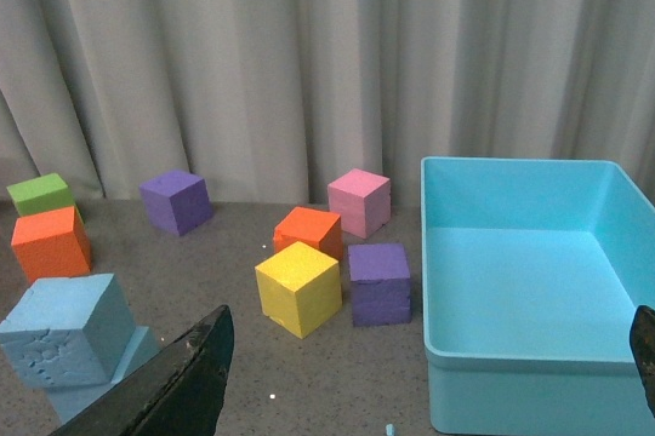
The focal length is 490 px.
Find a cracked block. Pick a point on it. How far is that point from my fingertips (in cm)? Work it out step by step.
Where the fingertips would meet: at (420, 319), depth ≈ 10.0 cm
Cracked block: at (64, 337), depth ≈ 32.4 cm
Forward = object depth - fingertip depth = 32.4 - 10.0 = 22.4 cm
Right of the fingertips ≈ -22.3 cm
Down from the fingertips ≈ 6.3 cm
Straight-line distance = sqrt(forward^2 + right^2 + down^2) = sqrt(22.4^2 + (-22.3)^2 + 6.3^2) = 32.2 cm
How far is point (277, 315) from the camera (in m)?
0.486
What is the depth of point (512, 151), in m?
0.714
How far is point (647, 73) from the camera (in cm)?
61.5
